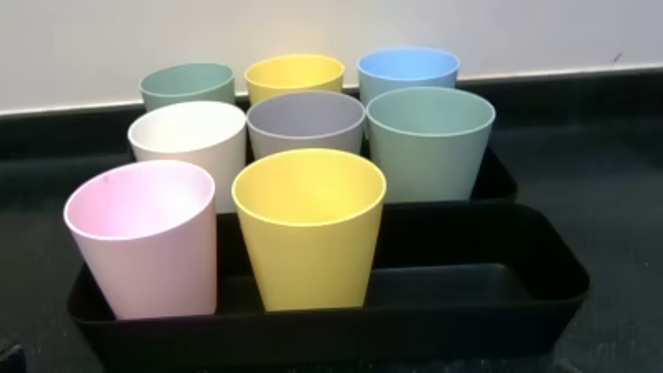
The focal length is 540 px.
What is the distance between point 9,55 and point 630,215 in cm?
50.3

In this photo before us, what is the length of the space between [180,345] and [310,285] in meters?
0.073

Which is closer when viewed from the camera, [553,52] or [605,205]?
[605,205]

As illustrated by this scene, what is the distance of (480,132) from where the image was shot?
32.9cm

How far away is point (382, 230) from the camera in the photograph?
336 millimetres

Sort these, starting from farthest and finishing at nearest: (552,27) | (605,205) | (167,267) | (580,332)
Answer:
(552,27) > (605,205) > (580,332) > (167,267)

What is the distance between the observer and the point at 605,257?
35.9cm

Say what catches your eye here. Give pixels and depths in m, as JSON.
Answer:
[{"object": "tray", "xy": [403, 325], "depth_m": 0.270}]

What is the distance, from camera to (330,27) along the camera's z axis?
1.507 ft

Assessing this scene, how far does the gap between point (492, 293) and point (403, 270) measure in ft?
0.173

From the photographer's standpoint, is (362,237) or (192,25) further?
(192,25)

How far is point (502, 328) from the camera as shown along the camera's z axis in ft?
0.904

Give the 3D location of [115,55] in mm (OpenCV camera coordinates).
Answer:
(-186, -113, 452)

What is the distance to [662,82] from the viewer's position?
50.4cm

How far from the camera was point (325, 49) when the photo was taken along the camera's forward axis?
18.37 inches

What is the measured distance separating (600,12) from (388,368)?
1.190ft

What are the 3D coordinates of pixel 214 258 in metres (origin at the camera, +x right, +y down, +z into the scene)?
(-0.063, 0.039, 0.281)

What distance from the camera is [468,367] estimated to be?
0.285 m
